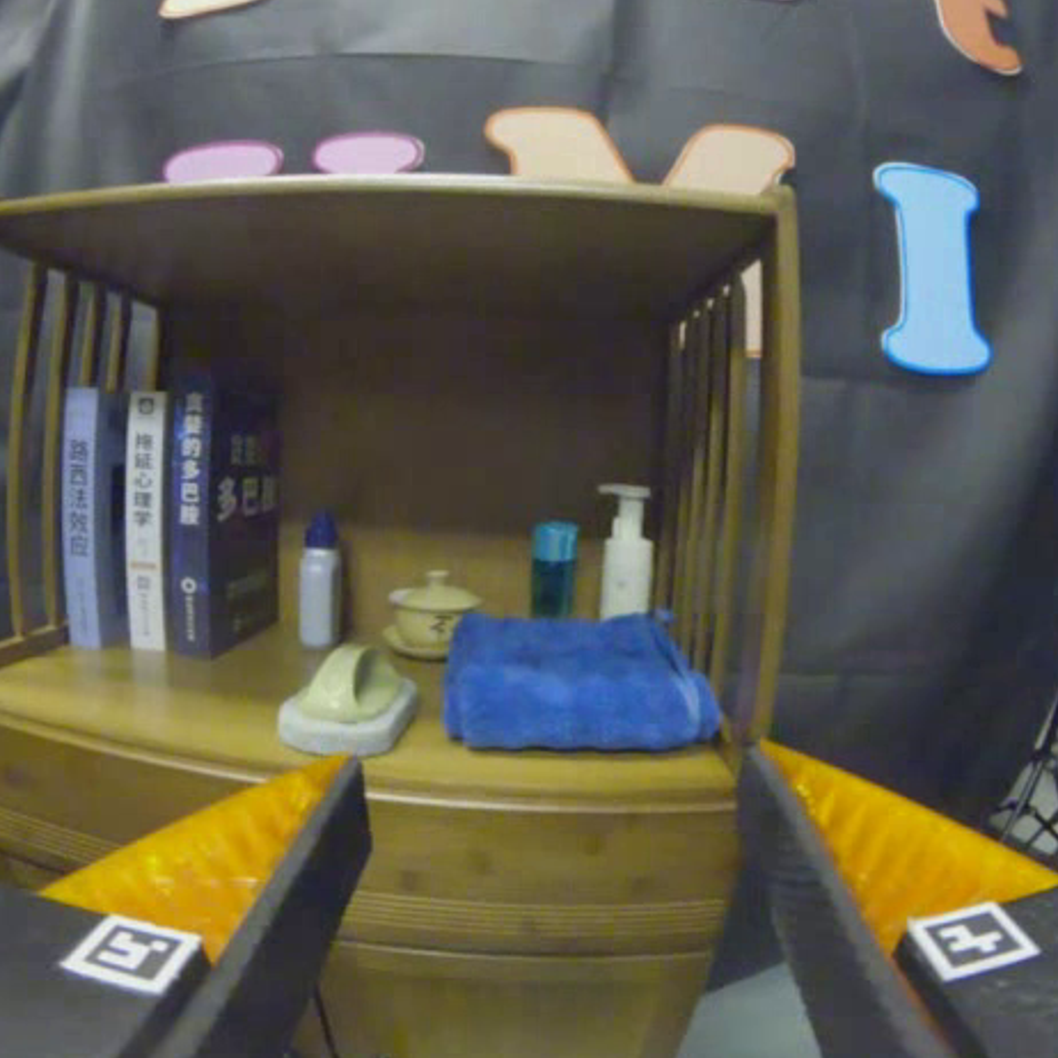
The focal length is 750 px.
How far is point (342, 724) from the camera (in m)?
0.436
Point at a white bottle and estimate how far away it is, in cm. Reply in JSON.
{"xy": [626, 555], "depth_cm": 69.8}
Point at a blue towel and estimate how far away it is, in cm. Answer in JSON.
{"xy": [587, 685], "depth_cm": 47.8}
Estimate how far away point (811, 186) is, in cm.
84.4
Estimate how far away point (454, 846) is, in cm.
39.8
